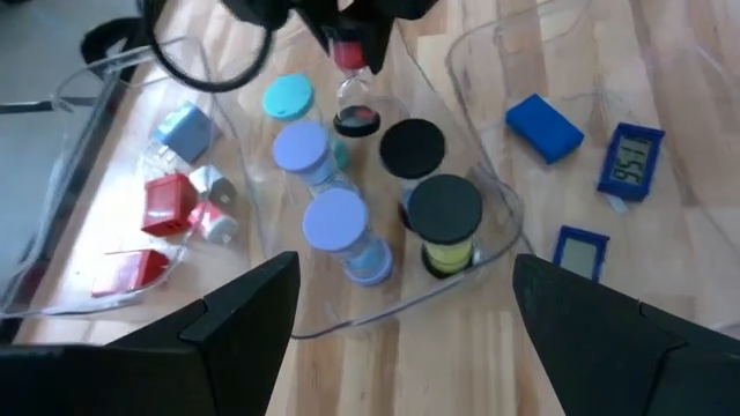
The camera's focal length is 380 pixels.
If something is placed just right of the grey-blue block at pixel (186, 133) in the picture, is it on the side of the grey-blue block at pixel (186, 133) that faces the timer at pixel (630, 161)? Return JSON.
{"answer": "yes"}
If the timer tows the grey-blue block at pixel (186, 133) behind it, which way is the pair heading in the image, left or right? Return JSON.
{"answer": "right"}
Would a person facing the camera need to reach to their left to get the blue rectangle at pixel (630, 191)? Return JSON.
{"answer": "yes"}
